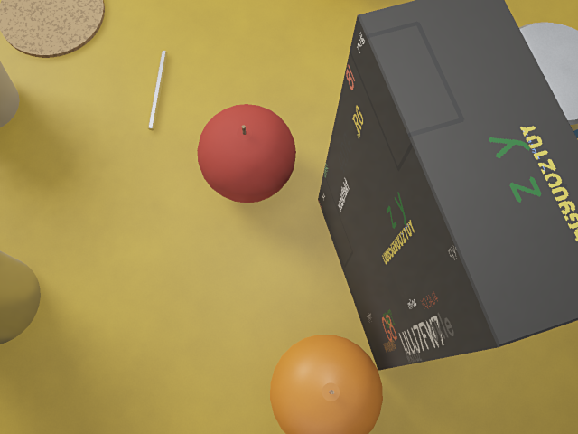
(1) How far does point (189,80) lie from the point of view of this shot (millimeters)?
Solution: 476
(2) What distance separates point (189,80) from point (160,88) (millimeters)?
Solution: 26
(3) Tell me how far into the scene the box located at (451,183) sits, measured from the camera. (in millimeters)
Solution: 201
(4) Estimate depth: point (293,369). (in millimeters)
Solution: 342
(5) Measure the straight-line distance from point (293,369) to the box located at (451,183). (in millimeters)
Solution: 188
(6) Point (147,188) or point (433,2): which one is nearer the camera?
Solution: point (433,2)
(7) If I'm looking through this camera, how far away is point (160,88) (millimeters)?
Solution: 469
